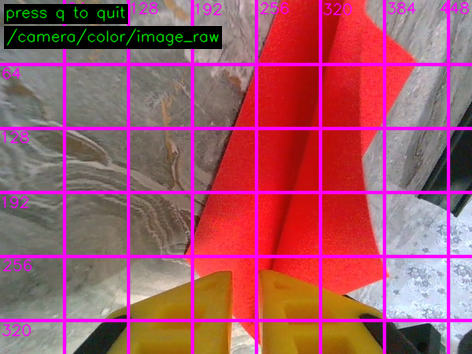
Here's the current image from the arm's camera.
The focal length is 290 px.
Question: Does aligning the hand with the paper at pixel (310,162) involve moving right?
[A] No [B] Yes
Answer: B

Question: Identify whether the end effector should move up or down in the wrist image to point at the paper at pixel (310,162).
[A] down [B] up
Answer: B

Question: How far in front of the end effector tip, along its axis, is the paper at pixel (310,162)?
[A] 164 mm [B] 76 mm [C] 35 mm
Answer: C

